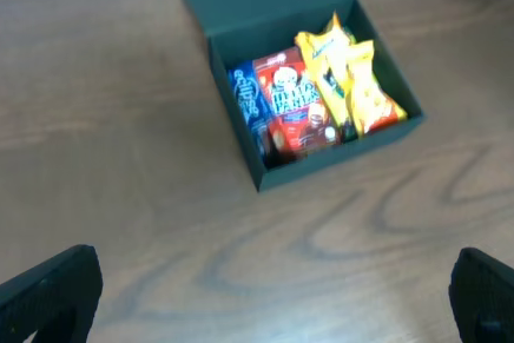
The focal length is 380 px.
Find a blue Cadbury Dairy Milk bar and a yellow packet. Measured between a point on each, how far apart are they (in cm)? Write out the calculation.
Blue Cadbury Dairy Milk bar: pixel (242, 78), depth ≈ 45.5 cm
Yellow packet: pixel (376, 112), depth ≈ 44.6 cm
Gap in the image plane ≈ 16.2 cm
Depth gap = 45.5 − 44.6 = 0.9 cm
Distance = √(gap in the image plane² + depth gap²) = √(16.2² + 0.9²) = 16.2 cm
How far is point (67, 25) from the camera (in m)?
0.52
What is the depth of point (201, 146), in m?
0.47
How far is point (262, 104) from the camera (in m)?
0.46
